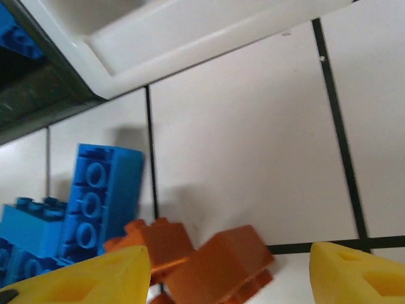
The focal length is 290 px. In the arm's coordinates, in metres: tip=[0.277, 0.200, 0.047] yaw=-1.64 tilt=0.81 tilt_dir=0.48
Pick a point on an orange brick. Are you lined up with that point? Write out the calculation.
Orange brick: at (222, 268)
Where the gripper would land if lowered vertically: (239, 256)
Error right in the image ≈ -0.006 m
Error up in the image ≈ -0.003 m
Image right, in the arm's axes = (cos(yaw), sin(yaw)) = (cos(-1.64), sin(-1.64)) = (-0.069, -0.998)
Image up, in the arm's axes = (-sin(yaw), cos(yaw)) = (0.998, -0.069)
Move = error right * image right + error up * image up = -0.006 * (-0.069, -0.998) + (-0.003) * (0.998, -0.069) = (-0.003, 0.006) m
Goal = tip + move = (0.277, 0.200) + (-0.003, 0.006) = (0.274, 0.206) m
Distance to move = sqrt((-0.003)^2 + 0.006^2) = 0.007 m
Lined up (within 0.02 m)? 0.007 < 0.02, so yes
